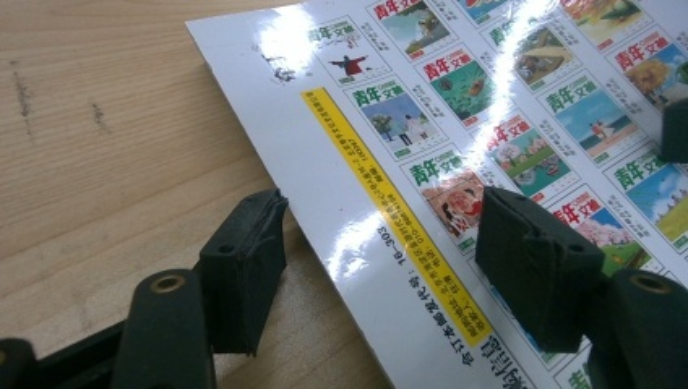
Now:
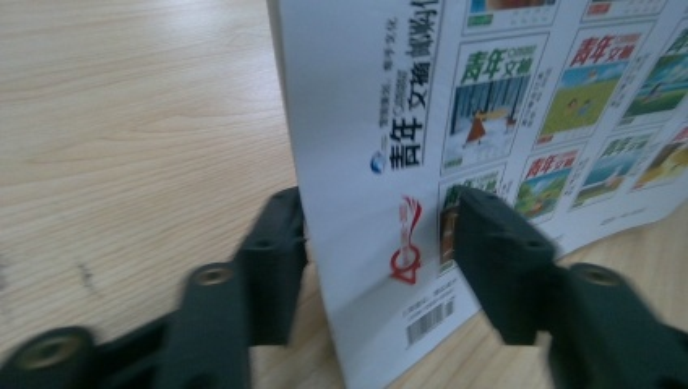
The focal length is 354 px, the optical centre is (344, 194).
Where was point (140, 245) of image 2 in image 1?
[147, 97]
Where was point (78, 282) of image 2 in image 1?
[90, 120]
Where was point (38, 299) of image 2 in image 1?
[56, 128]
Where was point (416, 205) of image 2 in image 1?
moved
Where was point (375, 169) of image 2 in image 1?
moved
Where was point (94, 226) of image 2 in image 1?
[108, 75]
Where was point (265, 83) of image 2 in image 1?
out of view
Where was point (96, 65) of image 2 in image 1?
out of view
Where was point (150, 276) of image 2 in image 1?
[154, 123]
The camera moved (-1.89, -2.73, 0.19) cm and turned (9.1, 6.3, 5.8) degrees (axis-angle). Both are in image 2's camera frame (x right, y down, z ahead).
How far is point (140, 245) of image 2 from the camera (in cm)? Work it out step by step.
Same point in image 1: (147, 97)
Lens distortion: small
Without the rotation = (147, 97) rotated by (-9.1, -6.3, -5.8) degrees = (92, 174)
Parallax in y = 174 - 245 = -71 px
Pixels from centre = 174 - 194 = -20 px
Depth = (focal length * move down - pixels from centre * move ahead) / parallax = (354 * (-2.73) - (-20) * 0.19) / (-71) = (-966.42 - (-3.8)) / (-71) = -962.62 / (-71) = 13.6 cm
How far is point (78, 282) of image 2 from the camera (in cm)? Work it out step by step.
Same point in image 1: (90, 120)
Lens distortion: small
Without the rotation = (90, 120) rotated by (-9.1, -6.3, -5.8) degrees = (26, 203)
Parallax in y = 203 - 282 = -79 px
Pixels from centre = 203 - 194 = 9 px
Depth = (focal length * move down - pixels from centre * move ahead) / parallax = (354 * (-2.73) - 9 * 0.19) / (-79) = (-966.42 - 1.71) / (-79) = -968.13 / (-79) = 12.3 cm
